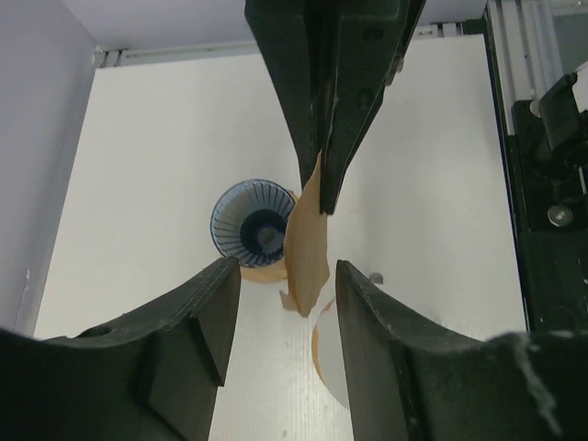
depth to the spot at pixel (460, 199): 50.2 cm
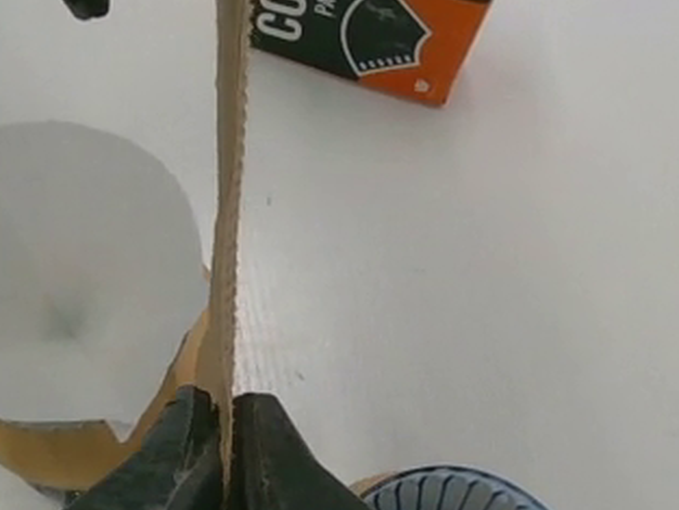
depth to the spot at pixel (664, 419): 49.1 cm
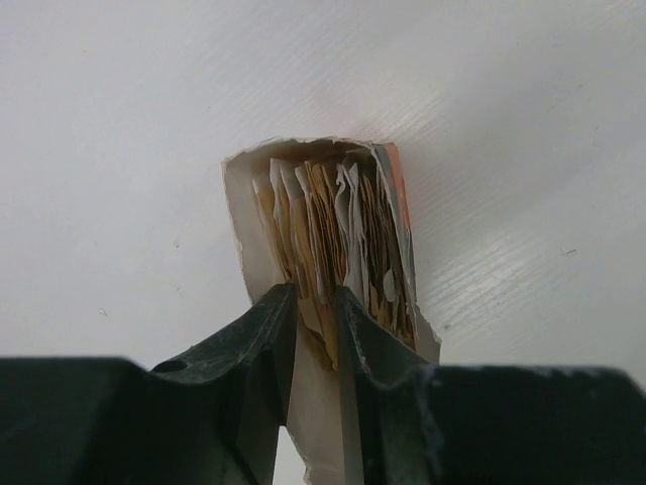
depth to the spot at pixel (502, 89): 23.2 cm
